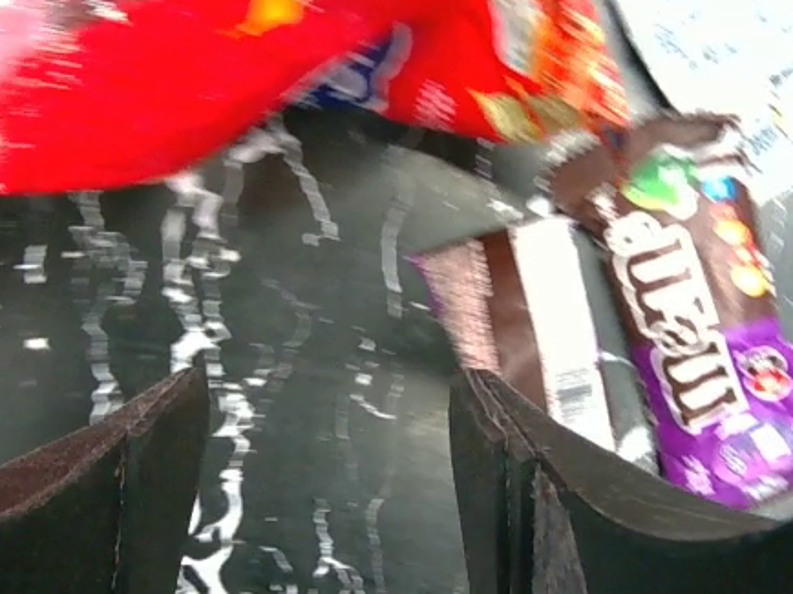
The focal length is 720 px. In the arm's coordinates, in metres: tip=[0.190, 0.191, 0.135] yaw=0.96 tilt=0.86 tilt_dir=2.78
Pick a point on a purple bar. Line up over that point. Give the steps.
Purple bar: pixel (715, 348)
Going straight down, the gripper lands at: (428, 328)
Offset right in the picture ≈ 0.095 m
Offset up in the picture ≈ -0.001 m
Picture right, in the arm's axes = (cos(yaw), sin(yaw)) = (cos(0.96), sin(0.96)) = (0.574, 0.819)
Picture up, in the arm's axes = (-sin(yaw), cos(yaw)) = (-0.819, 0.574)
Move = offset right × picture right + offset up × picture up = 0.095 × (0.574, 0.819) + (-0.001) × (-0.819, 0.574) = (0.055, 0.077) m
Target = tip + move = (0.190, 0.191) + (0.055, 0.077) = (0.245, 0.268) m
Length of the move = √(0.055² + 0.077²) = 0.095 m
Already lined up (within 0.02 m)? 0.095 ≥ 0.02, so no
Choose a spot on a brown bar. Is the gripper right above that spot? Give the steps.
Brown bar: pixel (523, 324)
Going straight down, the gripper lands at: (428, 328)
Offset right in the picture ≈ 0.037 m
Offset up in the picture ≈ 0.005 m
Picture right, in the arm's axes = (cos(yaw), sin(yaw)) = (cos(0.96), sin(0.96)) = (0.574, 0.819)
Picture up, in the arm's axes = (-sin(yaw), cos(yaw)) = (-0.819, 0.574)
Move = offset right × picture right + offset up × picture up = 0.037 × (0.574, 0.819) + 0.005 × (-0.819, 0.574) = (0.017, 0.033) m
Target = tip + move = (0.190, 0.191) + (0.017, 0.033) = (0.207, 0.224) m
Length of the move = √(0.017² + 0.033²) = 0.037 m
Lined up (within 0.02 m)? 0.037 ≥ 0.02, so no
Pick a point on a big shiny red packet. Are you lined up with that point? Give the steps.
Big shiny red packet: pixel (203, 39)
Going straight down, the gripper lands at: (428, 328)
Offset right in the picture ≈ -0.036 m
Offset up in the picture ≈ 0.077 m
Picture right, in the arm's axes = (cos(yaw), sin(yaw)) = (cos(0.96), sin(0.96)) = (0.574, 0.819)
Picture up, in the arm's axes = (-sin(yaw), cos(yaw)) = (-0.819, 0.574)
Move = offset right × picture right + offset up × picture up = -0.036 × (0.574, 0.819) + 0.077 × (-0.819, 0.574) = (-0.084, 0.015) m
Target = tip + move = (0.190, 0.191) + (-0.084, 0.015) = (0.106, 0.206) m
Length of the move = √((-0.084)² + 0.015²) = 0.085 m
Lined up (within 0.02 m)? 0.085 ≥ 0.02, so no
